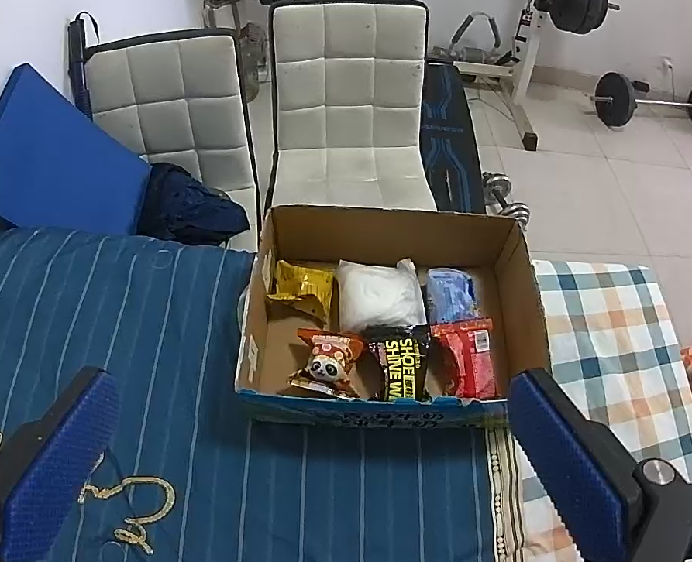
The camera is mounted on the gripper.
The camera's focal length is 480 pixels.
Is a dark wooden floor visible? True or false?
false
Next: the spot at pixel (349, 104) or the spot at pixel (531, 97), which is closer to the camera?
the spot at pixel (349, 104)
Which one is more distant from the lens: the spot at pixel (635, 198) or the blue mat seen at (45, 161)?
the spot at pixel (635, 198)
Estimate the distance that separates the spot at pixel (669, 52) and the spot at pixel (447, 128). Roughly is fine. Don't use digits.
one hundred sixty centimetres
